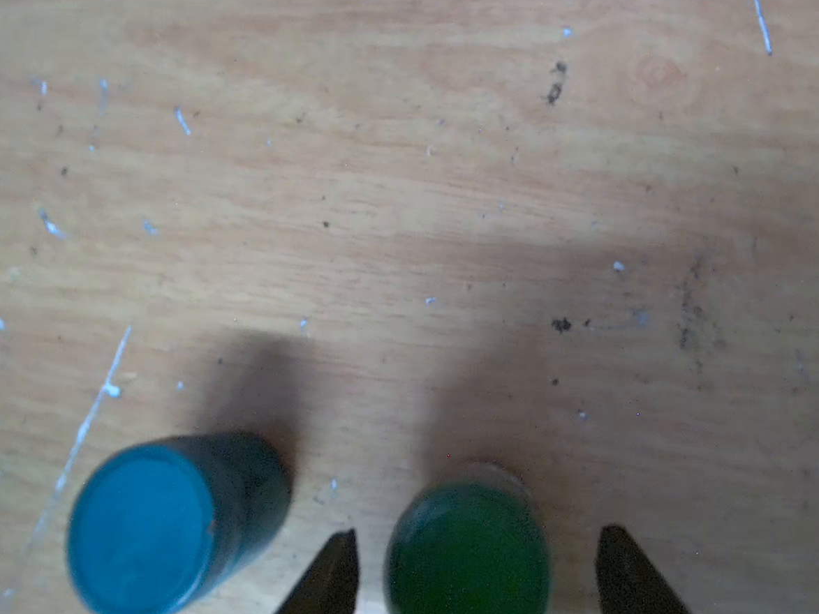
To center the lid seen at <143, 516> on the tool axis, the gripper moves 2.6 inches to the left and 0.3 inches up.
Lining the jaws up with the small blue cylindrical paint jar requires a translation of 2.2 inches to the left and 0.4 inches up.
